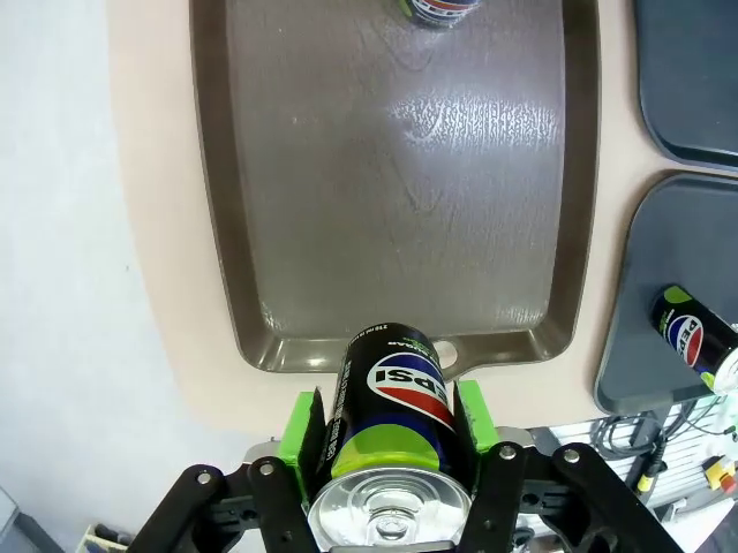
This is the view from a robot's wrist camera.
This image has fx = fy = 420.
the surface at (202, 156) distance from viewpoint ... 27 cm
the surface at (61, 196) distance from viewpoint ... 30 cm
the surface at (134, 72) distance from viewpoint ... 26 cm
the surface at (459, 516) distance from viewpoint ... 10 cm
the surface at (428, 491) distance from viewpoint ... 10 cm
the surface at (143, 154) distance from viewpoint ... 29 cm
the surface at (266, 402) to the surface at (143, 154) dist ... 26 cm
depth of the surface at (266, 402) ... 40 cm
